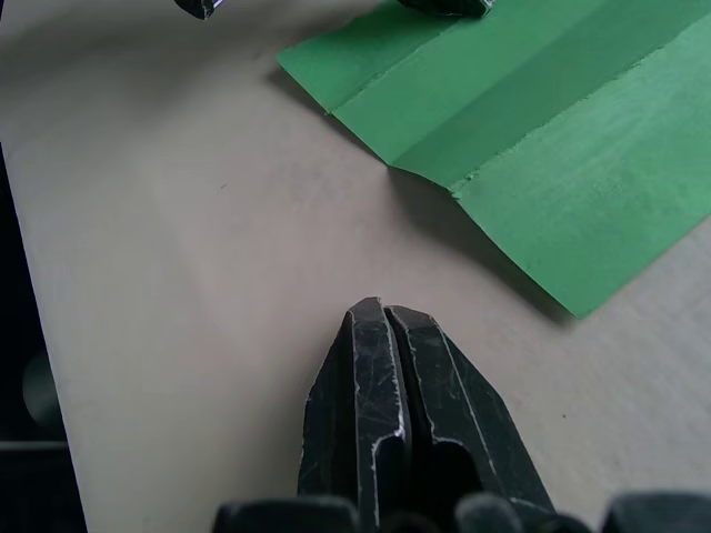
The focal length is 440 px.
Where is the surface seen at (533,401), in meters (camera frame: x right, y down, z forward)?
(0.037, 0.029, 0.090)

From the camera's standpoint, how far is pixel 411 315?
92 millimetres

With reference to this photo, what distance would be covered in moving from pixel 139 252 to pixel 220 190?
0.033 m

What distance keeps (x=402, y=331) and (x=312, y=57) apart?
0.430 ft

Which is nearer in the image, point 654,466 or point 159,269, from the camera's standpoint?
point 654,466

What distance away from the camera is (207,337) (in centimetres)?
11.8

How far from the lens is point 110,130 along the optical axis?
179 millimetres

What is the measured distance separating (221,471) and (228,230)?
0.070 metres

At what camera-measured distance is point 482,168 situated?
0.115m

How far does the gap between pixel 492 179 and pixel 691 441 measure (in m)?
0.069

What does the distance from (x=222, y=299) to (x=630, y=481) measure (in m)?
0.104

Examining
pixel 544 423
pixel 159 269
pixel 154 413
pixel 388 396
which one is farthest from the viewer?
pixel 159 269

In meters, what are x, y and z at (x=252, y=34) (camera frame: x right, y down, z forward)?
(-0.045, -0.099, 0.187)

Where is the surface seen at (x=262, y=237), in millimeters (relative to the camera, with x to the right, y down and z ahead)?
(-28, -8, 132)

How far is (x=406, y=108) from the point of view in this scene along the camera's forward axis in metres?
0.142

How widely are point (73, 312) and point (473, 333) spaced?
120 mm

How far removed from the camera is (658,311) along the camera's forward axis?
9.3cm

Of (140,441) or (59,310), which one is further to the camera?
(59,310)

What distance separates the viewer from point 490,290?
10.4cm

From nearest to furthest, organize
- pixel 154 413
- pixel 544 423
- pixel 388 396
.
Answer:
pixel 388 396 < pixel 544 423 < pixel 154 413

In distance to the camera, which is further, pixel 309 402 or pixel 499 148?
pixel 499 148

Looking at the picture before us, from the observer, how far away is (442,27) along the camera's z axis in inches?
6.16

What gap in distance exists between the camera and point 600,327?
0.310ft
